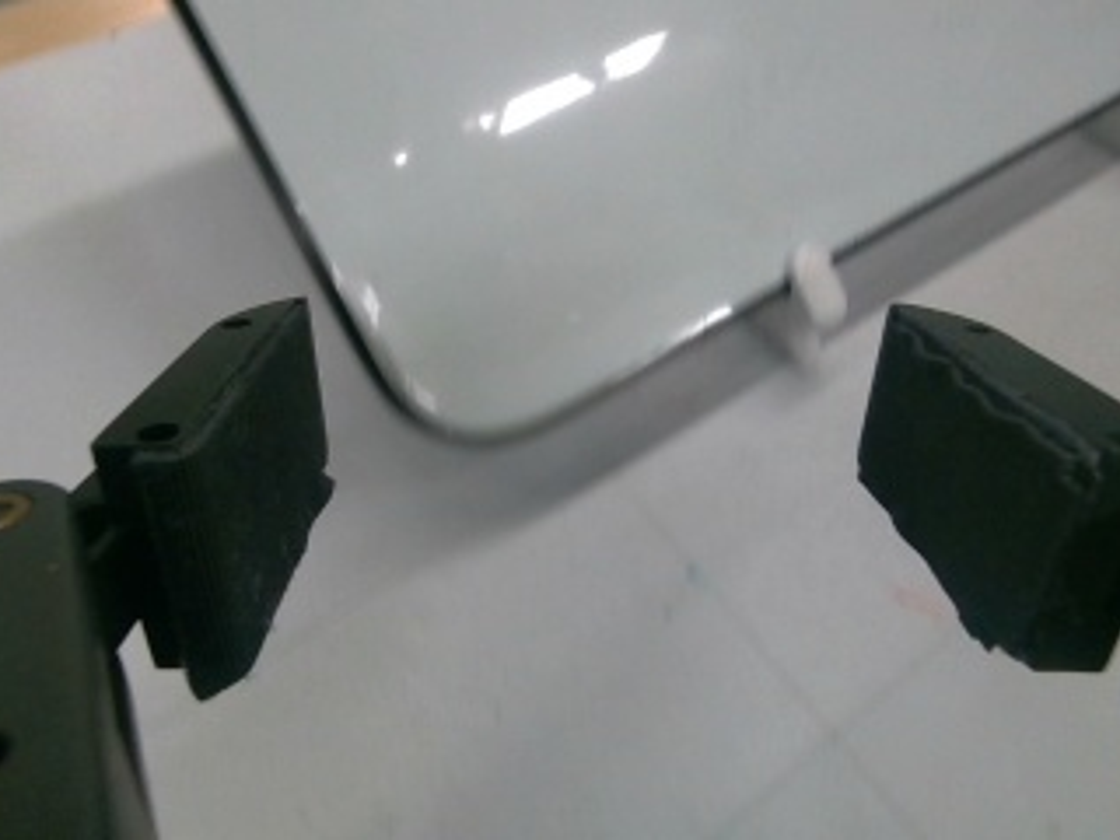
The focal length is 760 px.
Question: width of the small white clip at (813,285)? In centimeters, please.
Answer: 1.5 cm

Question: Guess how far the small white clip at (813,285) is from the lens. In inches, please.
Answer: 8.1 in

